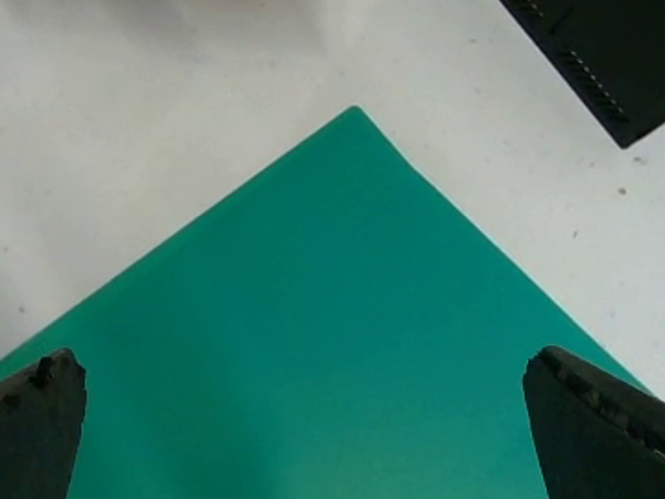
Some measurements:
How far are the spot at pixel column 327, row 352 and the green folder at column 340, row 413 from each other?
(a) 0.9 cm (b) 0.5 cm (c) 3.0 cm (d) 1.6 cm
(c) 3.0 cm
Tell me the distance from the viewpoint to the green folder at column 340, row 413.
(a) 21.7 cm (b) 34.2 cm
(b) 34.2 cm
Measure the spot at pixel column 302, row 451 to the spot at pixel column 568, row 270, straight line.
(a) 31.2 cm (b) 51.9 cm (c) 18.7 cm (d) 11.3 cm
(c) 18.7 cm
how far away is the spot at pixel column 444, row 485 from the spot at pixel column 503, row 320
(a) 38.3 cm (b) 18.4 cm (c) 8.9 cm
(c) 8.9 cm
